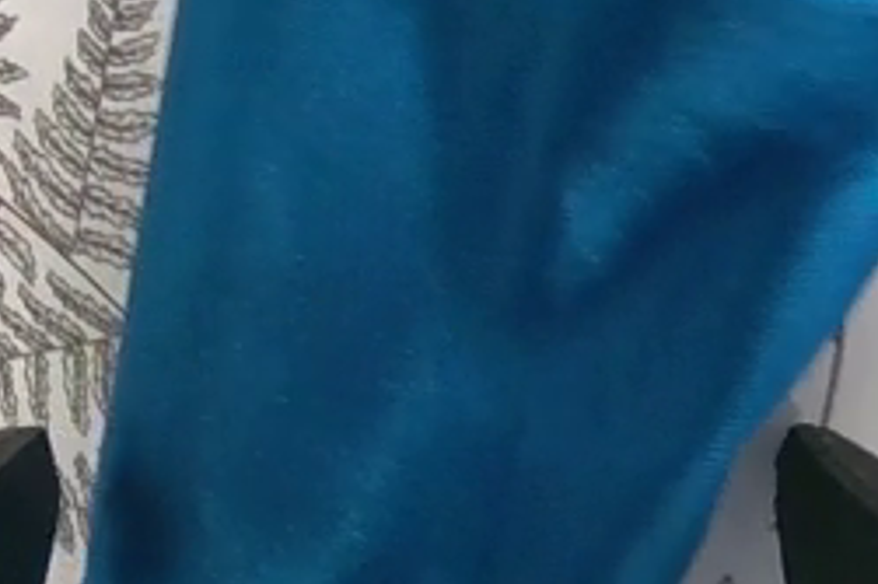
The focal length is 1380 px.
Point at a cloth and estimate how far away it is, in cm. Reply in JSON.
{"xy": [606, 40], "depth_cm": 12.2}
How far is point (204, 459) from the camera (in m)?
0.15
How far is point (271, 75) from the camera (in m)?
0.14
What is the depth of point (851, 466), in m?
0.13
